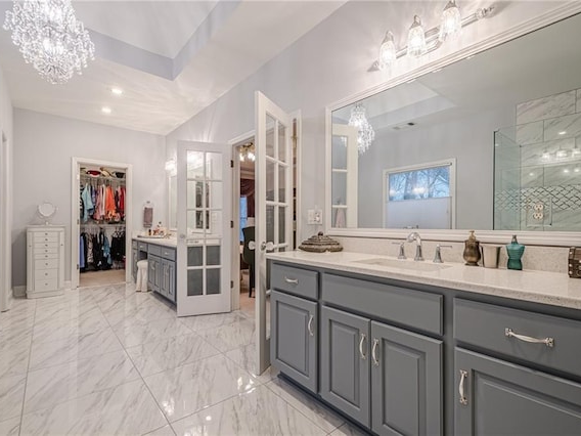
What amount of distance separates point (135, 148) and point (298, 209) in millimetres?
4433

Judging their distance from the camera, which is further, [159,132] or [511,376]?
[159,132]

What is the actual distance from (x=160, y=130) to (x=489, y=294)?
598cm

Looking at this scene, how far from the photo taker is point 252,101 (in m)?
3.41

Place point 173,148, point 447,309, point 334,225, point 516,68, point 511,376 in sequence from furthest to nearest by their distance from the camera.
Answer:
point 173,148, point 334,225, point 516,68, point 447,309, point 511,376

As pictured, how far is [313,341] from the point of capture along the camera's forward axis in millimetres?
1718

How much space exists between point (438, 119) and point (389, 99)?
0.40 metres

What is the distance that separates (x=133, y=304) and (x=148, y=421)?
2687 mm

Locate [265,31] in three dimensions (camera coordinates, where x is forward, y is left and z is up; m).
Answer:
(2.66, 0.23, 1.71)

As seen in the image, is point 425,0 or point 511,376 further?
point 425,0

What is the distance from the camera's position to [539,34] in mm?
1395

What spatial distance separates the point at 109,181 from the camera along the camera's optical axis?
6350 mm

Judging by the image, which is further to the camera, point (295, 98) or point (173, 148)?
point (173, 148)

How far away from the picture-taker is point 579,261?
1.15 m

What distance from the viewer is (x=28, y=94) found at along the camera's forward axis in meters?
4.08

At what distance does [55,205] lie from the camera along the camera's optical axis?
16.0 feet

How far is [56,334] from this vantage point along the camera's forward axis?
116 inches

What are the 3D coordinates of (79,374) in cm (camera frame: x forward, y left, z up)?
(217, 155, -115)

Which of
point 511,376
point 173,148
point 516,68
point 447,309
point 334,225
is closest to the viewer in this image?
point 511,376

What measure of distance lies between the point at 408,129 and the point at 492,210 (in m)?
0.75

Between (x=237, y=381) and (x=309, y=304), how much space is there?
2.80ft

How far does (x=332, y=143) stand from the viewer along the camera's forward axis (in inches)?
94.8

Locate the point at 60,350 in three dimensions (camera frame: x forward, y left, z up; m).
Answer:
(2.56, 1.99, -1.15)
